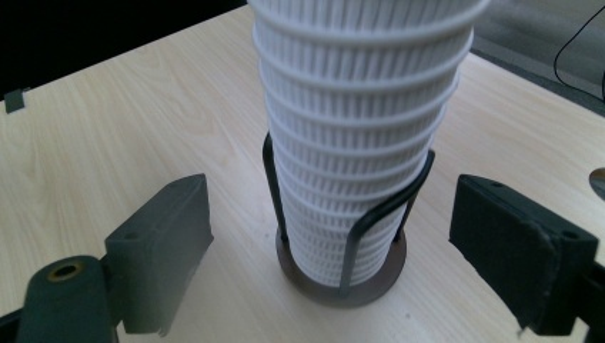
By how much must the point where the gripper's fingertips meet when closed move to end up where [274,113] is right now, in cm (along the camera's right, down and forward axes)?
(-2.0, -2.9, 1.2)

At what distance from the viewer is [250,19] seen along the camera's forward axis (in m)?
0.502

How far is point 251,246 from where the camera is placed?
10.61 inches

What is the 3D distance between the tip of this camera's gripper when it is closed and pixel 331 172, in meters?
0.017

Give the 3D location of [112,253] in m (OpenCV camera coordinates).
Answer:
(-0.039, 0.017, 0.063)

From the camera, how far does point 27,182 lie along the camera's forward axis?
0.327 meters

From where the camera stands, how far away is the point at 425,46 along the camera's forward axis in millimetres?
88

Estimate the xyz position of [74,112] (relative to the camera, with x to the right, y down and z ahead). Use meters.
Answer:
(-0.289, -0.075, 0.391)

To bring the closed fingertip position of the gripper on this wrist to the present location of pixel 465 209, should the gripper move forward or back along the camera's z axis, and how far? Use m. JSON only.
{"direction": "back", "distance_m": 0.024}

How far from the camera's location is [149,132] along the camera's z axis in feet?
1.185

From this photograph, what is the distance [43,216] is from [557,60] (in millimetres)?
1859

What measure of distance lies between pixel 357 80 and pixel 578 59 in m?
1.756

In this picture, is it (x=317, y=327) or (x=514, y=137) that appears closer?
(x=317, y=327)

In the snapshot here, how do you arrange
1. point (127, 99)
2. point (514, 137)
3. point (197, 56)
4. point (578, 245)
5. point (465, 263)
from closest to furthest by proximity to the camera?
point (578, 245)
point (465, 263)
point (514, 137)
point (127, 99)
point (197, 56)

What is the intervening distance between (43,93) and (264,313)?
427 millimetres

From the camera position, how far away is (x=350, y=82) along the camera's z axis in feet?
0.310

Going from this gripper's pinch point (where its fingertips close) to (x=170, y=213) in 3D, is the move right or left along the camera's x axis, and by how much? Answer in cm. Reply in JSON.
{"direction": "left", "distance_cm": 4.0}

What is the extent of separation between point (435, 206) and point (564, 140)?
16.8cm

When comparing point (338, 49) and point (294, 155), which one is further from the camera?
point (294, 155)

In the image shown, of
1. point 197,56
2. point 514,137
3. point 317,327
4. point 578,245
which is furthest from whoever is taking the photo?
point 197,56

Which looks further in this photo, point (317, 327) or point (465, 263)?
point (465, 263)

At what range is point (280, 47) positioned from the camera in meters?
0.098

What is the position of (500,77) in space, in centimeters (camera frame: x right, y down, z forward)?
(24.8, -11.6, 38.5)

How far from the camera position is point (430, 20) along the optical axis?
8.2cm

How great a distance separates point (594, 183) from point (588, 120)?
0.291 ft

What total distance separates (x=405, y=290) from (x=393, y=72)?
201 mm

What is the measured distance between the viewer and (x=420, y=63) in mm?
92
